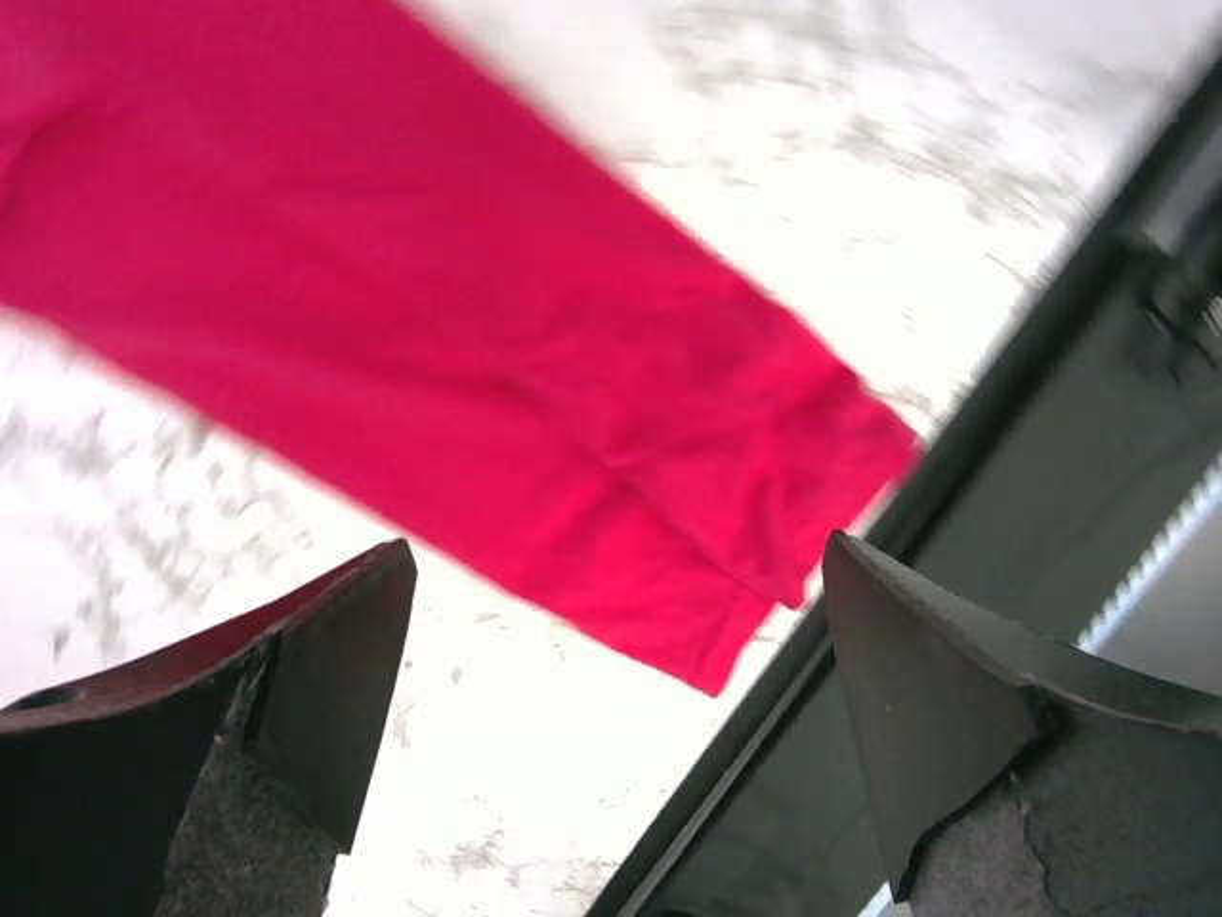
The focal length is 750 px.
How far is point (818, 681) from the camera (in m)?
0.404
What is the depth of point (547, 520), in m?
0.356
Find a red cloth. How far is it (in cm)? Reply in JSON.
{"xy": [277, 205], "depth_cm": 29.3}
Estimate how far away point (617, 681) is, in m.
0.389
